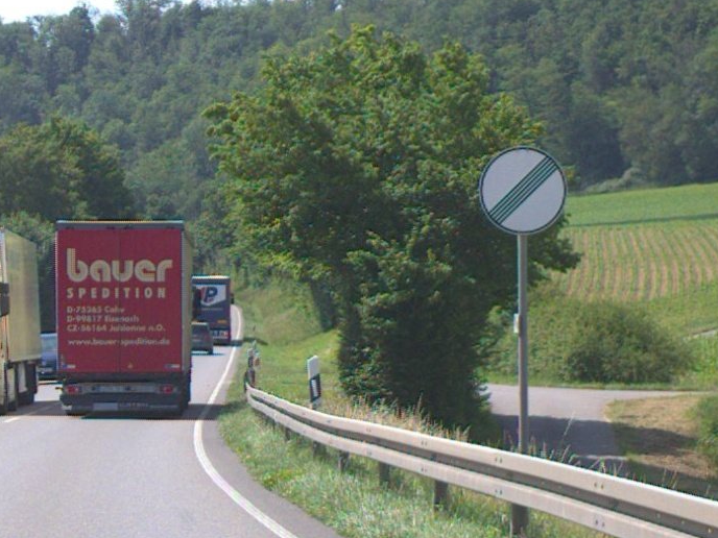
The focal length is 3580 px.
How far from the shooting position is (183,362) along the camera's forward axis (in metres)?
70.9

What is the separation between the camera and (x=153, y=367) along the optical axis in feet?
231

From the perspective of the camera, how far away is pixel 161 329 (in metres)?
70.7

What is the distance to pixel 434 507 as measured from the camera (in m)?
26.9

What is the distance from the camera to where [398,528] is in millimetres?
26368

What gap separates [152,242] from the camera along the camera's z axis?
70.7 meters

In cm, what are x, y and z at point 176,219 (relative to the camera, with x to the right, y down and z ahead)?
(-359, -97, 7050)

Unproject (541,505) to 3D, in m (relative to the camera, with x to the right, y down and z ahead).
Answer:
(1.15, 1.48, 22.60)

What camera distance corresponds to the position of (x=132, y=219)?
7046 cm

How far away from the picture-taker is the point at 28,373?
3010 inches

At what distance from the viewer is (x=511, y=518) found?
985 inches
